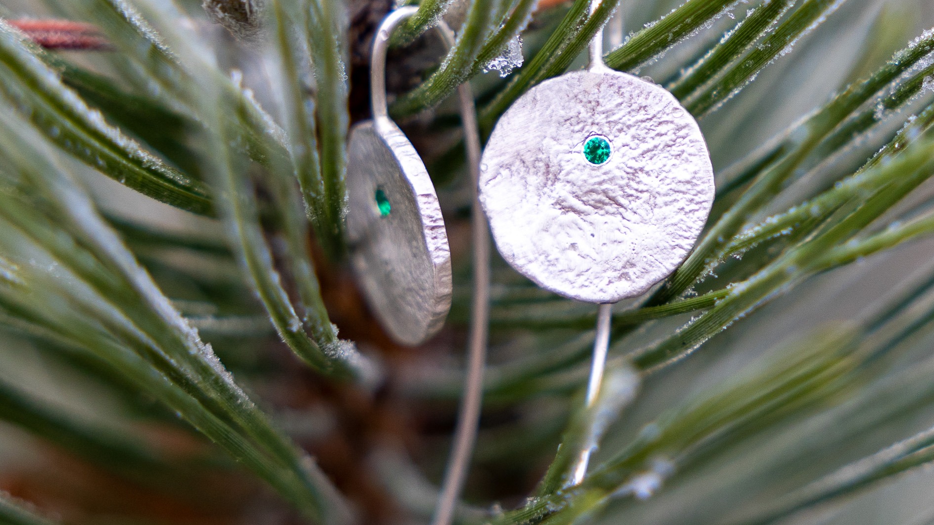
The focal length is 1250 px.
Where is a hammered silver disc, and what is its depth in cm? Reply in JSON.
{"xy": [591, 197], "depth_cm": 7.0}
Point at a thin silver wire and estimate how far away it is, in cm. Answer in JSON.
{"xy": [477, 313], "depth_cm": 7.7}
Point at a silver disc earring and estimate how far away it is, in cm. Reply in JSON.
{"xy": [417, 264], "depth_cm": 7.0}
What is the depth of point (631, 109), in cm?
6.9
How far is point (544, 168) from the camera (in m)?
0.07
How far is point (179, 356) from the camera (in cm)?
6.3
